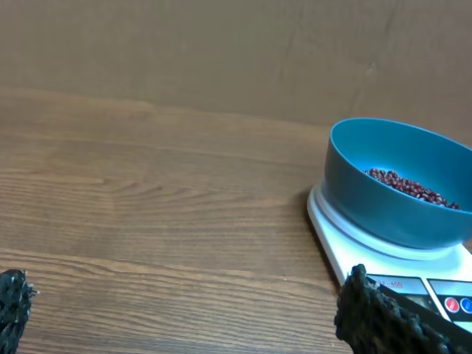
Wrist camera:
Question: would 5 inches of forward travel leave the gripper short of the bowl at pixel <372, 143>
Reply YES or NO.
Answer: YES

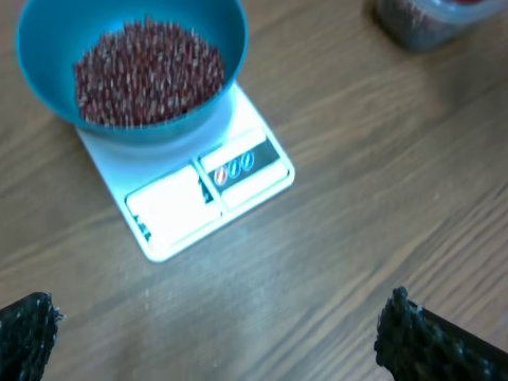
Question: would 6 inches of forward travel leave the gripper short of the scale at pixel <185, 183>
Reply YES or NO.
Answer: YES

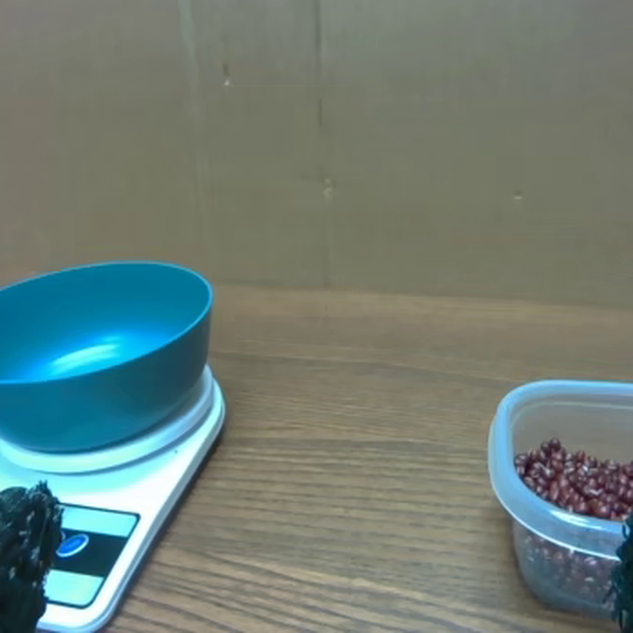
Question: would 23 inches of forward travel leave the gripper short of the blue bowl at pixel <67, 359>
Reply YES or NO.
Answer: NO

